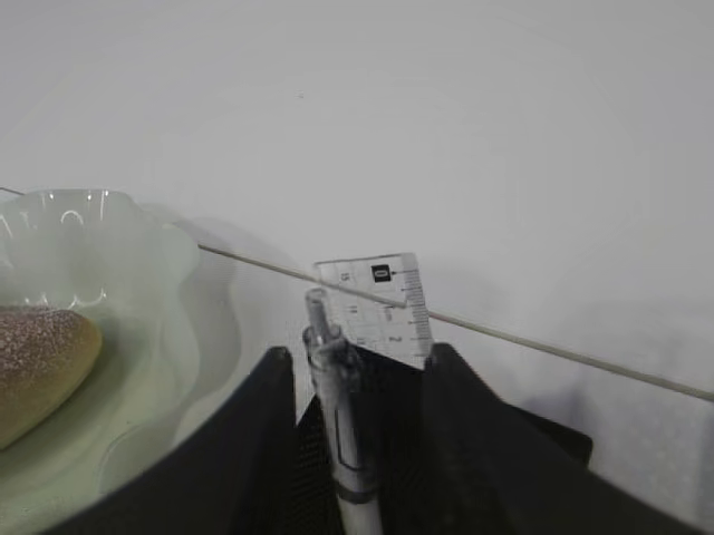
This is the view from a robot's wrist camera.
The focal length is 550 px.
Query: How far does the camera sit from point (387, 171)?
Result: Approx. 370 millimetres
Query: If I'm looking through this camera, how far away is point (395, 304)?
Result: Approx. 146 millimetres
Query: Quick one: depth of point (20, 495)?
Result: Approx. 262 millimetres
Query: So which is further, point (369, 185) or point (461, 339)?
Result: Point (369, 185)
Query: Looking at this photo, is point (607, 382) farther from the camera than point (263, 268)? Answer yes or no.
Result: No
